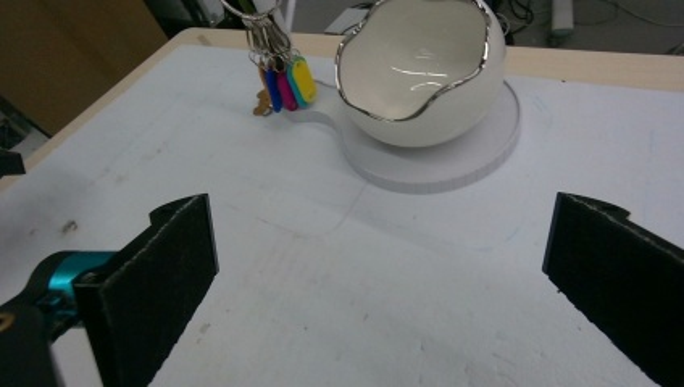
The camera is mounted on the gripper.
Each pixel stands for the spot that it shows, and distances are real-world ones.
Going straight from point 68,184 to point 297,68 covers 334 mm.
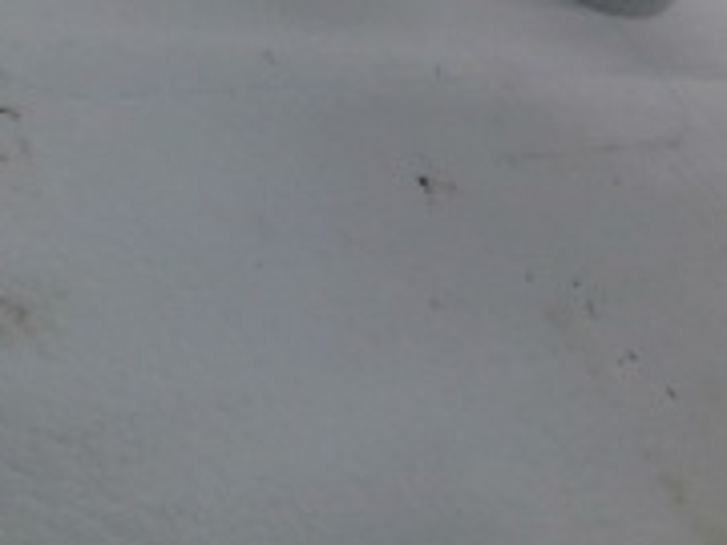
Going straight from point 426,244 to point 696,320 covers 96 mm.
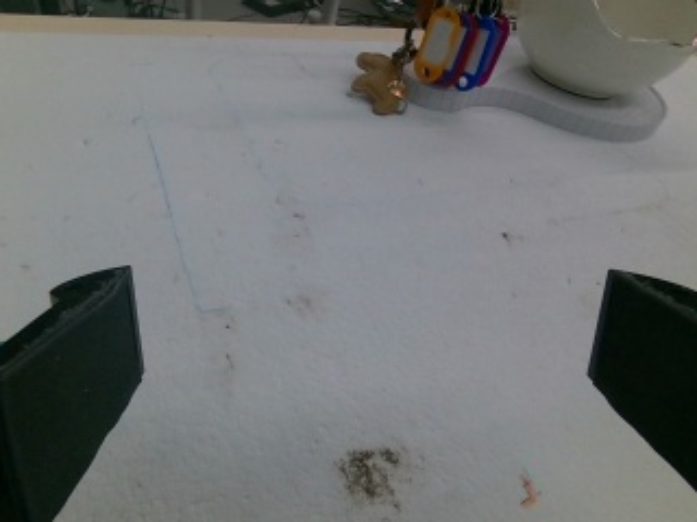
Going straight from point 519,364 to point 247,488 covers 124 mm.
